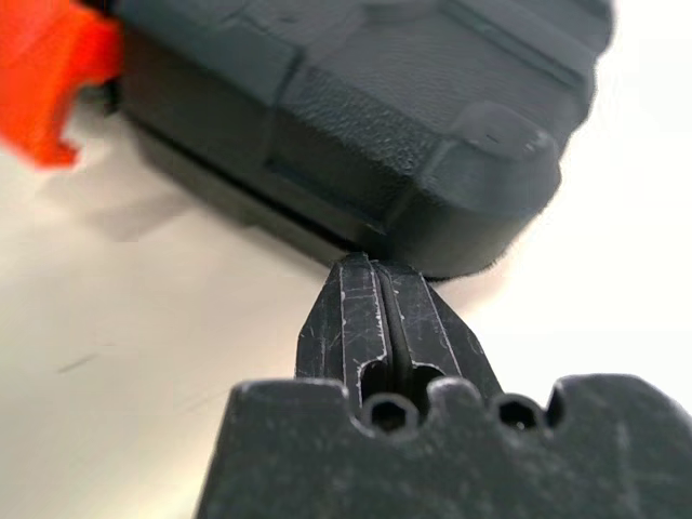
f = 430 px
the surface at column 410, row 110 distance from viewpoint - 85 mm
sensor-to-surface at column 298, row 137 distance - 87 mm
nearer the camera, the surface at column 222, row 222 or the surface at column 442, row 344 - The surface at column 442, row 344
Euclidean distance the surface at column 376, row 250 to the surface at column 442, row 344 - 36 mm
estimated 3D distance, the surface at column 298, row 137 to the surface at column 410, row 110 - 23 mm
lens-to-surface at column 68, row 40 distance - 94 mm
the surface at column 376, row 250 distance from lens - 96 mm
distance from the surface at column 85, row 61 to the surface at column 222, row 222 - 53 mm
